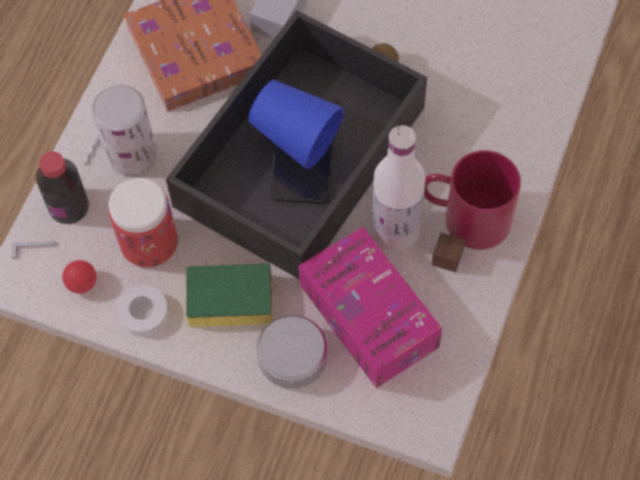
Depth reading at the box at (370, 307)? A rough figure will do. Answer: 1.6 metres
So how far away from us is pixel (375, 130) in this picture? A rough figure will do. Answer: 1.8 metres
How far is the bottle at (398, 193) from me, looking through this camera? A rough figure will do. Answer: 1.6 metres
